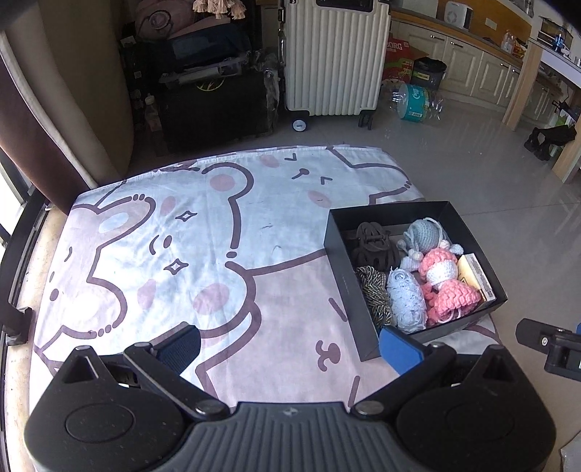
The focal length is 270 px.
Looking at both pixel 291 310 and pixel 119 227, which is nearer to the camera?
pixel 291 310

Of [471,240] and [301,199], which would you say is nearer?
[471,240]

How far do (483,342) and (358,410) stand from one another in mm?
366

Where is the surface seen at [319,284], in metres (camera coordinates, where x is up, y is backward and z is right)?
(-0.024, -0.353, 0.039)

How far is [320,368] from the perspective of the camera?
29.2 cm

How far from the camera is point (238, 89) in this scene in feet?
2.291

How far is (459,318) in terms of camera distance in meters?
0.252

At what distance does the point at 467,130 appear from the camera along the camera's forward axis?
104.9 centimetres

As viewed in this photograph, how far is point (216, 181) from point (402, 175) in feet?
1.205

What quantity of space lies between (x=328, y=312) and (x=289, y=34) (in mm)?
829

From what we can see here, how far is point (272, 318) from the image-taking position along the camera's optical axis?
326 mm

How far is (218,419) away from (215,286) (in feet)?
0.997

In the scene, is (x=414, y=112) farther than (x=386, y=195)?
Yes

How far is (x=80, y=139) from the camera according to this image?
383mm

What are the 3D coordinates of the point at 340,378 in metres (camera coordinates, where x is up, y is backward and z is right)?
(-0.128, -0.285, 0.057)

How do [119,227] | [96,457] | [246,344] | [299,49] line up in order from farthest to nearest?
[299,49], [119,227], [246,344], [96,457]

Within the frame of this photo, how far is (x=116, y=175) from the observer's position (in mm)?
545

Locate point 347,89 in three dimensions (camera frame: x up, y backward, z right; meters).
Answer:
(0.628, -0.807, 0.206)

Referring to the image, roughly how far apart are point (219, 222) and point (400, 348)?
359 mm

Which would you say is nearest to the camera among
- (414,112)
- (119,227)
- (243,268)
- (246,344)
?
(246,344)

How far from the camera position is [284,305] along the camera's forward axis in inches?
13.24

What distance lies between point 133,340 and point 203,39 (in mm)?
890

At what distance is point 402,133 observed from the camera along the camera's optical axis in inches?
37.21
